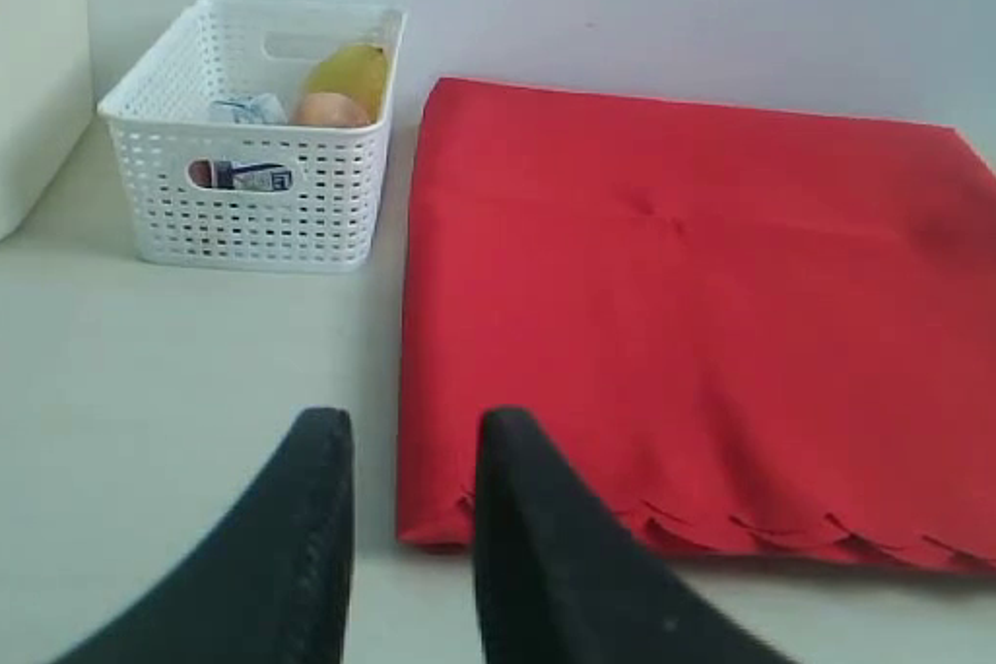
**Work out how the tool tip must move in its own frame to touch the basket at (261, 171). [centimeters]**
left: 7.3 cm, down: 7.8 cm, forward: 36.4 cm

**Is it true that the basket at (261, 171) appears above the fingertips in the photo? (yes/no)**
yes

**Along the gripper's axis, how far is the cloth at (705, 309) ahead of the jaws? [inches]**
13.0 in

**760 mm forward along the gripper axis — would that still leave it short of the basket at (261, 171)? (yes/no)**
no

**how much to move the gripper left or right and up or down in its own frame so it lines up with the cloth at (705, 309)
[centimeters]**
right: 15.1 cm, down: 14.0 cm

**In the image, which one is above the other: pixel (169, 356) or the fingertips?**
pixel (169, 356)

